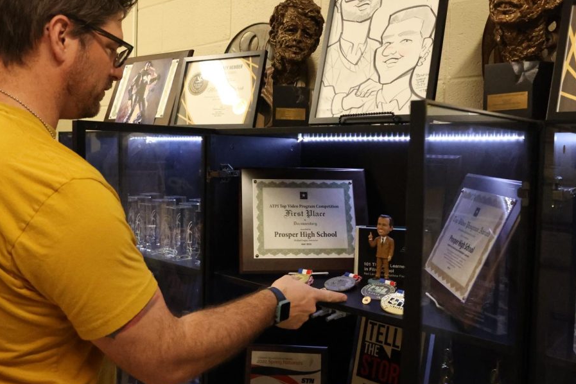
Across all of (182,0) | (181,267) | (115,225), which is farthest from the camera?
(182,0)

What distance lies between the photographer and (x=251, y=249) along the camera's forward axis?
1580 millimetres

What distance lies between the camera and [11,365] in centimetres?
95

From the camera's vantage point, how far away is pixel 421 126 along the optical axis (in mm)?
857

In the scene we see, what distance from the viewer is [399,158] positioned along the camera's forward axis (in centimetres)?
162

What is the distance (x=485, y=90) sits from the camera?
1.17 metres

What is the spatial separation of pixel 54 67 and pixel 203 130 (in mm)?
580

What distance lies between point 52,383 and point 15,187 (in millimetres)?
383

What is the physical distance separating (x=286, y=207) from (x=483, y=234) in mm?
702

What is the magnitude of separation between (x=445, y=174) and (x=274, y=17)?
3.19ft

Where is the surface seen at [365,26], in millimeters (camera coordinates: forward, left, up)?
(1458, -218, 467)

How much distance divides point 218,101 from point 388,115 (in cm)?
84

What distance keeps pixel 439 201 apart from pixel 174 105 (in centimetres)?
132

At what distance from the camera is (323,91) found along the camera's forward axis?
152 cm

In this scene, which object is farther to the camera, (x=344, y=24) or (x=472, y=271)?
(x=344, y=24)

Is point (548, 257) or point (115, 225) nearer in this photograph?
point (115, 225)

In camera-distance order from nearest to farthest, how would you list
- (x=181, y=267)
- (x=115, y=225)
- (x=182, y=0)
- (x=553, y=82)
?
(x=115, y=225) < (x=553, y=82) < (x=181, y=267) < (x=182, y=0)

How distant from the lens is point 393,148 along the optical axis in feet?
5.34

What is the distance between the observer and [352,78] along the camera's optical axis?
146 cm

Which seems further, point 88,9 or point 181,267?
point 181,267

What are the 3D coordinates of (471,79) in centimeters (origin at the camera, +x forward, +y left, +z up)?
(151, -53, 33)

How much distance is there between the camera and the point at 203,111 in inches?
74.4

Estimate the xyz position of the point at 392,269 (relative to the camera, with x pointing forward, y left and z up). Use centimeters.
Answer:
(142, -28, -21)
